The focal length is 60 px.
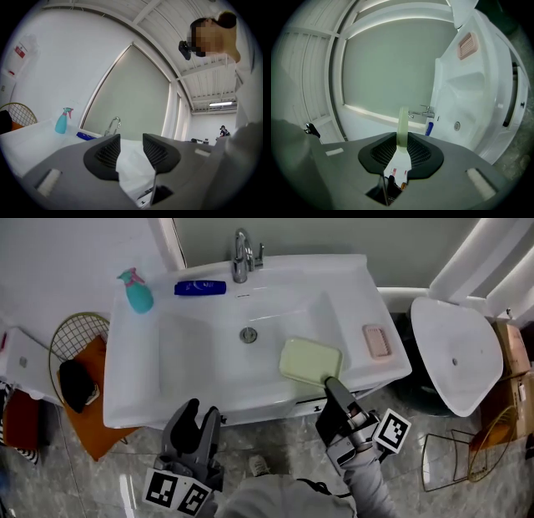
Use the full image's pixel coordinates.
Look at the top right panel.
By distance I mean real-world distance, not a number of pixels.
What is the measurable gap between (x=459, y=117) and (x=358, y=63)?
57.19 inches

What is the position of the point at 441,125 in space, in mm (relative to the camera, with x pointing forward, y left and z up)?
(413, -287, -168)

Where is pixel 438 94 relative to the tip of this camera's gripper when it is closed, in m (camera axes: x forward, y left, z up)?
(0.364, -0.292, 0.124)

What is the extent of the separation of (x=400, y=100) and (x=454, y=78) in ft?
2.004

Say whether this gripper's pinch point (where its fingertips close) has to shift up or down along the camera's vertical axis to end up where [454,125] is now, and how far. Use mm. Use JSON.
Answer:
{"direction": "down", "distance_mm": 100}

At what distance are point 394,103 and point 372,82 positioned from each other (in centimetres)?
45.9

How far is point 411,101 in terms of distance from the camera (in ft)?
2.473

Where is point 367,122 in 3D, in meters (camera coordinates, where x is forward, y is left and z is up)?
(0.812, 0.525, -0.270)

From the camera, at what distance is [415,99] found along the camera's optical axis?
73.8 cm

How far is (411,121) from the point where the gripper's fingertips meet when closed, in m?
0.749

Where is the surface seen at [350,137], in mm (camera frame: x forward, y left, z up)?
(1198, 1367, -872)

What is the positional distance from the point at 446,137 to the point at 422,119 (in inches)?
16.31

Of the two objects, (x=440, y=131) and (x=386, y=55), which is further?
(x=386, y=55)

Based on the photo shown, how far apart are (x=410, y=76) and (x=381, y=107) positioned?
593 mm

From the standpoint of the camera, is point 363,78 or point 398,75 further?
point 363,78

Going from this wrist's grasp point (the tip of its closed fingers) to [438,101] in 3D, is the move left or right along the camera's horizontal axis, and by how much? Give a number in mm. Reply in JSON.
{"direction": "right", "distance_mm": 291}

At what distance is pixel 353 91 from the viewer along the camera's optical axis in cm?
97.0

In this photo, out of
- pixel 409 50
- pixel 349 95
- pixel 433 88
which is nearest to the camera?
pixel 433 88

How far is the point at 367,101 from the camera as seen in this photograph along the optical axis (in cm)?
93.6

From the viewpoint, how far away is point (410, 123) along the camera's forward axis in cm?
80.6

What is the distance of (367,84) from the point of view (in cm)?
85.4

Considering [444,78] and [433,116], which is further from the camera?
[433,116]

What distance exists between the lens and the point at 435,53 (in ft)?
1.781

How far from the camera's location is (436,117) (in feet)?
1.538

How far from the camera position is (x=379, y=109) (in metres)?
0.913

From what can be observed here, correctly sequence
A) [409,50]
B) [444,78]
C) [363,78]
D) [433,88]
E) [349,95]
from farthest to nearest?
[349,95] > [363,78] > [409,50] > [433,88] > [444,78]

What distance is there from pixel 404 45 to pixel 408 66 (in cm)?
28.7
